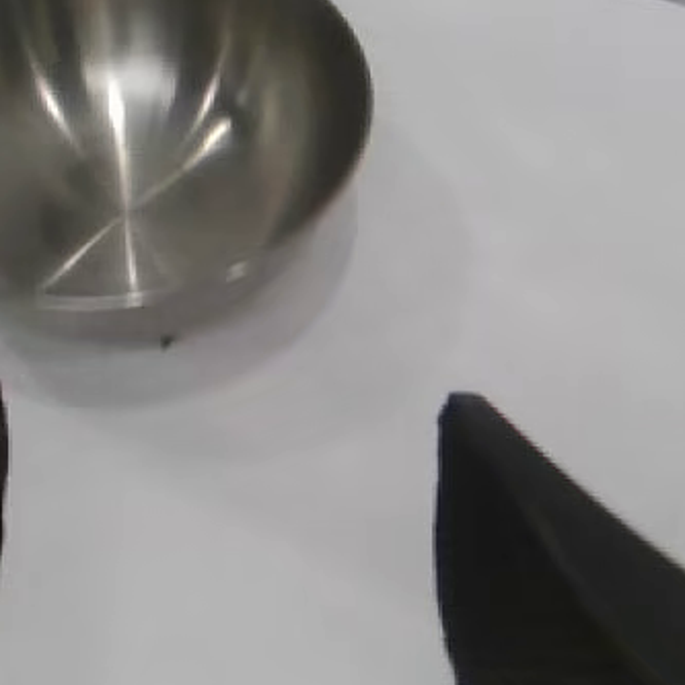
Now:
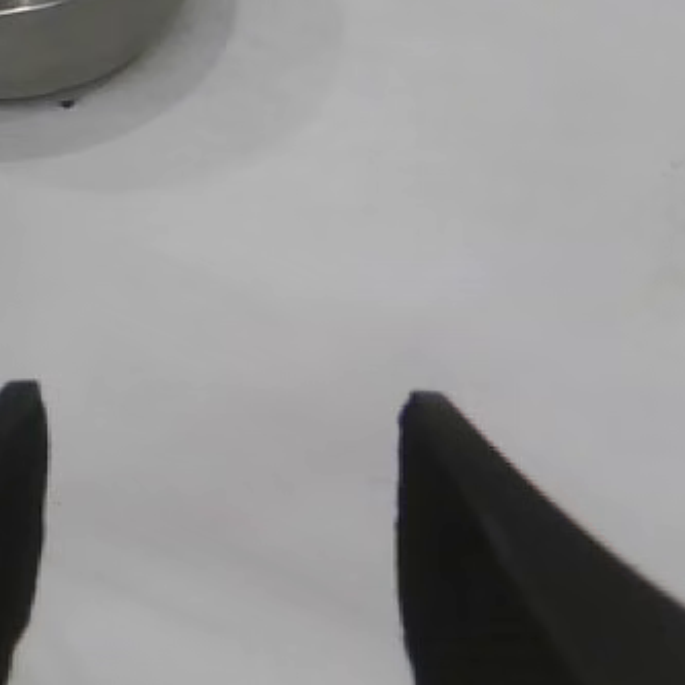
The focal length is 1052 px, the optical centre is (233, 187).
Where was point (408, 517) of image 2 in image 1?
on the gripper
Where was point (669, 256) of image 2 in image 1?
out of view
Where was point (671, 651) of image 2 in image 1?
on the gripper
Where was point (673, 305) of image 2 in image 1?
out of view
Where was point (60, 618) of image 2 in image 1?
out of view
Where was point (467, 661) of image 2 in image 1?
on the gripper
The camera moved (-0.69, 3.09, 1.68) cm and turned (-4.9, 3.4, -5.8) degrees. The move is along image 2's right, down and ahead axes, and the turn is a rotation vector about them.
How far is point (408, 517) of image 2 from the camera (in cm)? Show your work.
Same point in image 1: it moves with the camera, so can't triangulate
Depth ≈ 11.4 cm
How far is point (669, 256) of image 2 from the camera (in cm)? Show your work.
Same point in image 1: out of view, so can't triangulate
Depth ≈ 41.6 cm
